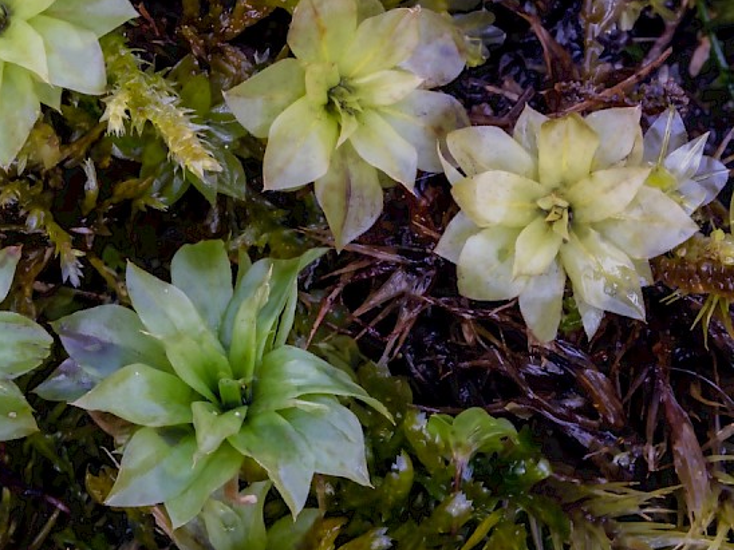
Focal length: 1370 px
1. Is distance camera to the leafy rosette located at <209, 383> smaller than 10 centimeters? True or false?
true
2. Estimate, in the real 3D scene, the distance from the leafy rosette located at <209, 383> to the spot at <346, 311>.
1.0 centimeters
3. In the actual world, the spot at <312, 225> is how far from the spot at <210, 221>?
0.5 centimeters
